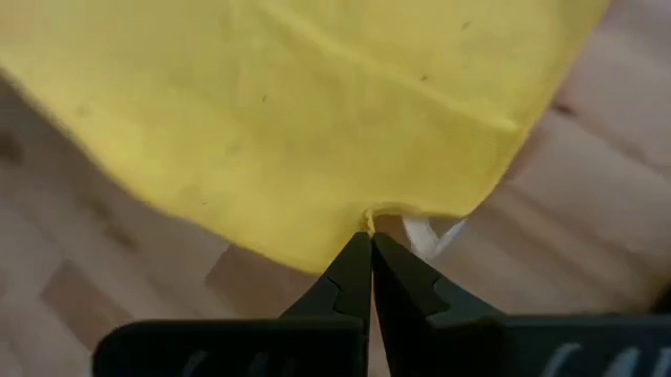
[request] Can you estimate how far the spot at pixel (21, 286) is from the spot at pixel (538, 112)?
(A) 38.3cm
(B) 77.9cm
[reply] (A) 38.3cm
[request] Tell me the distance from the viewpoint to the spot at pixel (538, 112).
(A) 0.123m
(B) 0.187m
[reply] (B) 0.187m
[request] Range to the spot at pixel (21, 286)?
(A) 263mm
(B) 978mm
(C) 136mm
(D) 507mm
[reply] (A) 263mm
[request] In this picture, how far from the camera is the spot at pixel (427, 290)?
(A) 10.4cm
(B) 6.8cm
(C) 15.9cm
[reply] (B) 6.8cm
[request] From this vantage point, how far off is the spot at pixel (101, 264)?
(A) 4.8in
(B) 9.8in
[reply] (B) 9.8in
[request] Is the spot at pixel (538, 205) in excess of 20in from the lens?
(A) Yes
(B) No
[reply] (B) No
